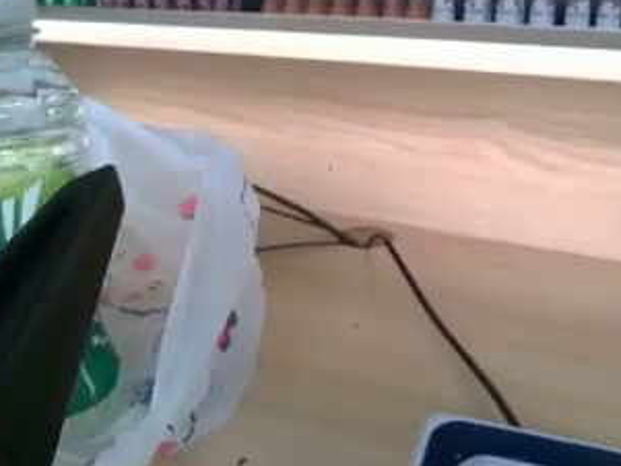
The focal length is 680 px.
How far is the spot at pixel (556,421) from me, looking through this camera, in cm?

It's about 38.1 centimetres away.

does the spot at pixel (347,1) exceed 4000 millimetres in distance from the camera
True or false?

false

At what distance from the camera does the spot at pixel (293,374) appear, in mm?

About 429 millimetres from the camera.

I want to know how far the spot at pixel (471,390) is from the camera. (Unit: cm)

Approximately 40.8 centimetres.

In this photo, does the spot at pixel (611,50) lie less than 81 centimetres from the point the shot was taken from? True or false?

true

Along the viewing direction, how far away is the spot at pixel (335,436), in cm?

It's about 37.5 centimetres away.

